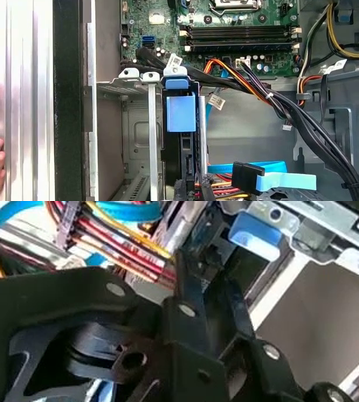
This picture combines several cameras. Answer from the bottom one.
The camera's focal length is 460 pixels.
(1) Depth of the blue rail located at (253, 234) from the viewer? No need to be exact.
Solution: approximately 14 cm
